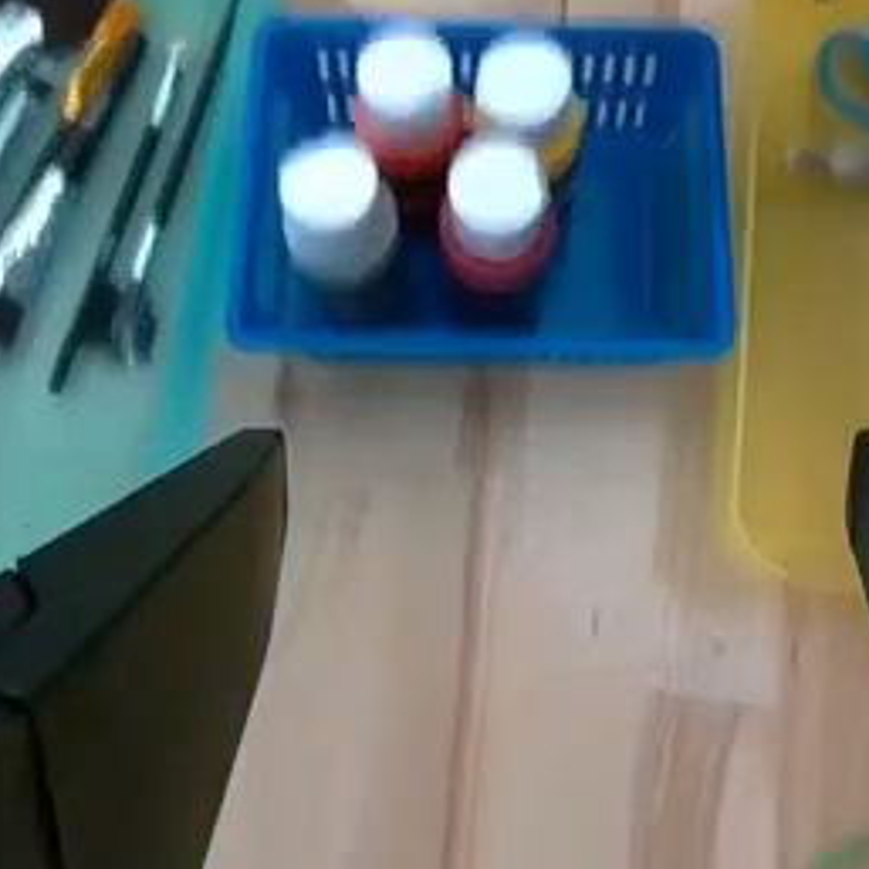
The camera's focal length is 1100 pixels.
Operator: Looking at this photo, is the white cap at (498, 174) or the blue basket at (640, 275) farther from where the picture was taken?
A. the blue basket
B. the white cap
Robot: A
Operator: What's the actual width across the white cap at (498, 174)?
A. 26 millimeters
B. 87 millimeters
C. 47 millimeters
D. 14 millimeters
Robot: A
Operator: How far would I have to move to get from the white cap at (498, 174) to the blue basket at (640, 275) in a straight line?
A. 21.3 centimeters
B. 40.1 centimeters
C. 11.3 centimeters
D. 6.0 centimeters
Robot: C
